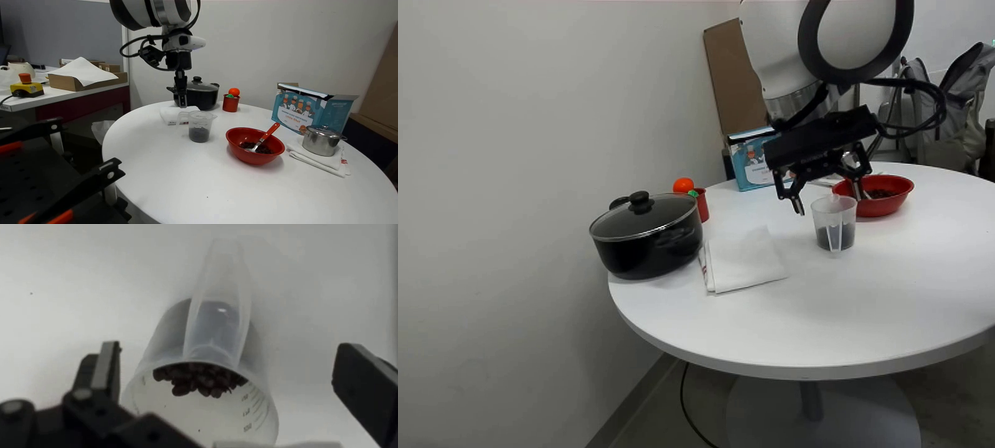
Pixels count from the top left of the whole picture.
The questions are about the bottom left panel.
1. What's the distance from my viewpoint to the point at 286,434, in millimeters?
340 millimeters
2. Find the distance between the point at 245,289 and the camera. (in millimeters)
266 millimeters
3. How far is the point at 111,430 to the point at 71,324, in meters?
0.213 meters
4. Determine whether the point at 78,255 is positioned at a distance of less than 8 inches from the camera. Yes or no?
no
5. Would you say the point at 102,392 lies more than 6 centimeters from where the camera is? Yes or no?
yes
